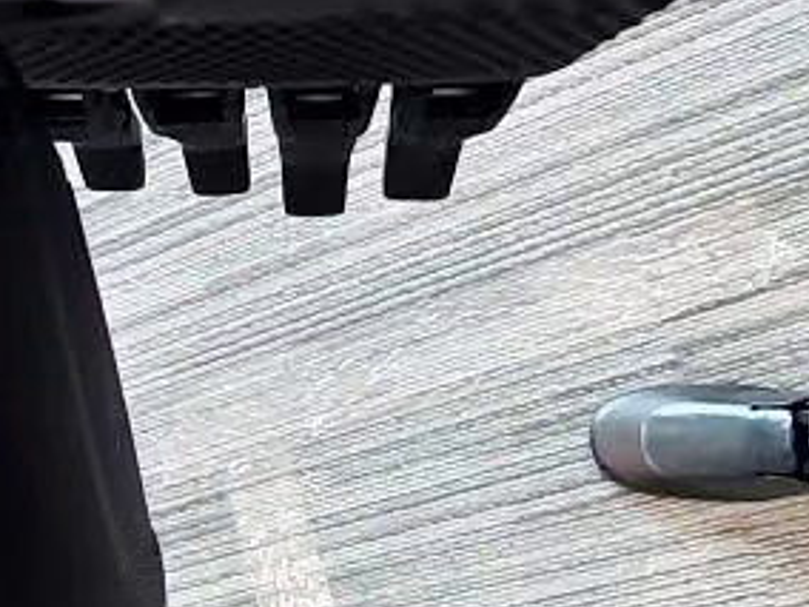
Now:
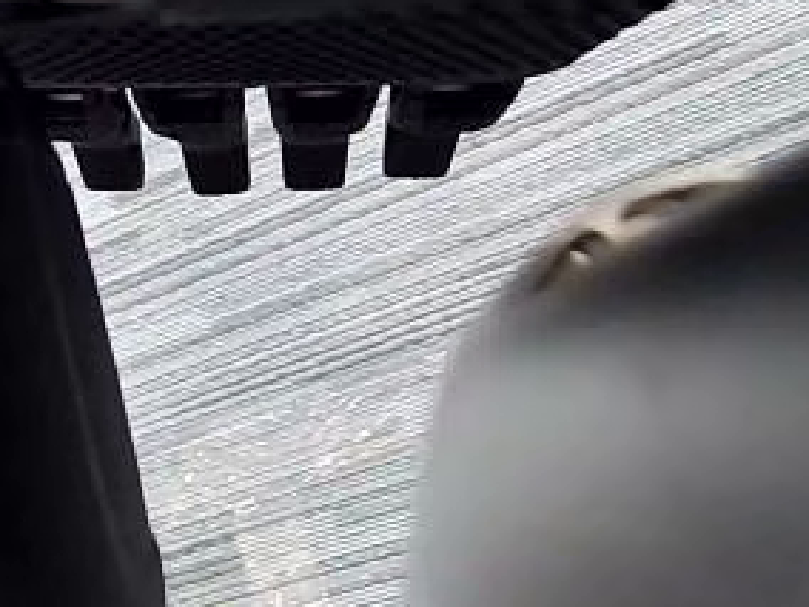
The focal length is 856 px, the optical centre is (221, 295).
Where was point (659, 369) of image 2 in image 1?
moved
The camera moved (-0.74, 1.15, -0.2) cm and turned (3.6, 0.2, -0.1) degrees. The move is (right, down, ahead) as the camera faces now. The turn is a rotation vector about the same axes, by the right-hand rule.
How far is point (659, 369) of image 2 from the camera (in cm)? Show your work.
Same point in image 1: it moved, so can't triangulate
Depth ≈ 14.6 cm
